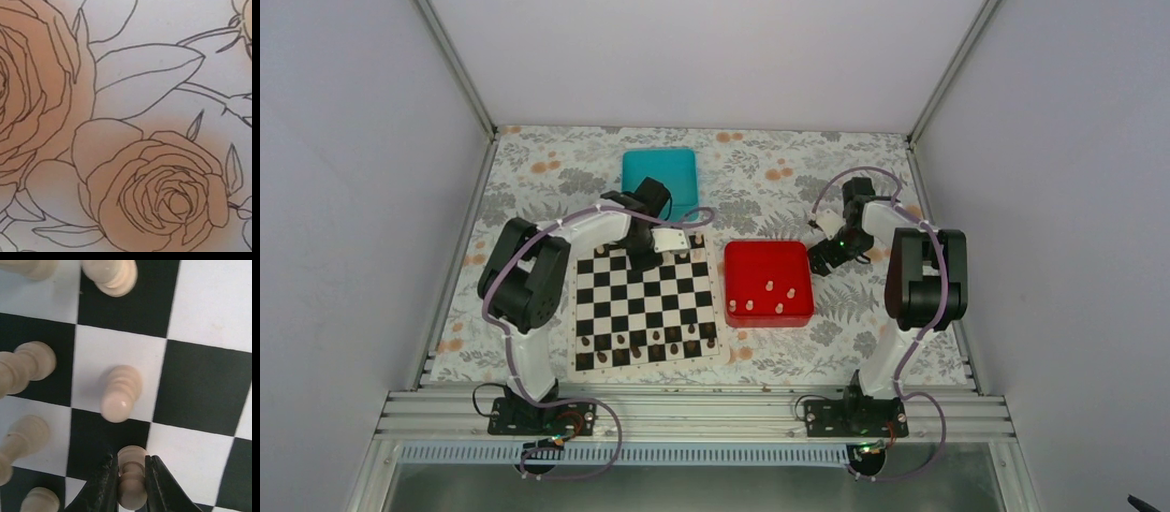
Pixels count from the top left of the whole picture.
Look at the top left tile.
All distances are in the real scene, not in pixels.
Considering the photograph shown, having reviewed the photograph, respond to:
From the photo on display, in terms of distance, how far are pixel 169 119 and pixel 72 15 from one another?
26 millimetres

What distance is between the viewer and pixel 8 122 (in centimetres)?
8.4

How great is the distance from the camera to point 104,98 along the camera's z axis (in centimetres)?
8.6

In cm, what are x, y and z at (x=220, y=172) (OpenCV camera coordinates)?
(1.7, 0.9, 9.3)

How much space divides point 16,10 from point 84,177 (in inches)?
1.32

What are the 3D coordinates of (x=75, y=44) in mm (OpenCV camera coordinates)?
(-9, -14, 82)

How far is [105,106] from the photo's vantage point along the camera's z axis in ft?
0.283

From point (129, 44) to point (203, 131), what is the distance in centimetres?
2.2

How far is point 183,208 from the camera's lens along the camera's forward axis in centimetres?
9.4

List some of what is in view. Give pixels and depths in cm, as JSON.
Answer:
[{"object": "floral cloth", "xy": [141, 88], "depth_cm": 8.6}]

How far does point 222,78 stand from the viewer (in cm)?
8.8

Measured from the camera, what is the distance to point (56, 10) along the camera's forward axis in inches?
3.16

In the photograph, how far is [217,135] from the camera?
0.091 m

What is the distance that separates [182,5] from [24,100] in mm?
32

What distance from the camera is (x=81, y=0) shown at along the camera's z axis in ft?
0.264
